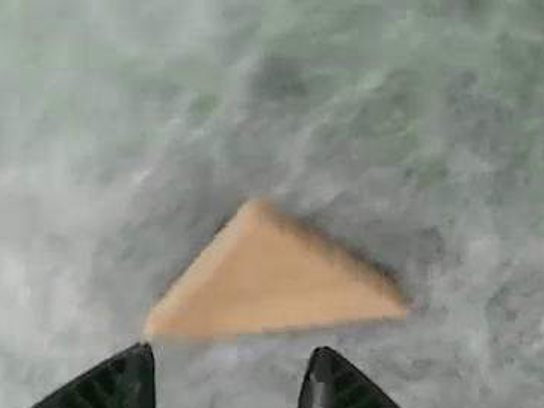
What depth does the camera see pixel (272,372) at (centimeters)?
roughly 13.6 cm

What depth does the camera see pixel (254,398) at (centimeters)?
roughly 13.9 cm

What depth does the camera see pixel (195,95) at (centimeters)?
roughly 11.2 cm

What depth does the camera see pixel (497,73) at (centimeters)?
roughly 11.4 cm

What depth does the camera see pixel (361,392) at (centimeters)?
roughly 11.4 cm

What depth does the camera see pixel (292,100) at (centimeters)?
roughly 11.3 cm

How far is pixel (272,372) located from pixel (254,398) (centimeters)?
roughly 0.8 cm

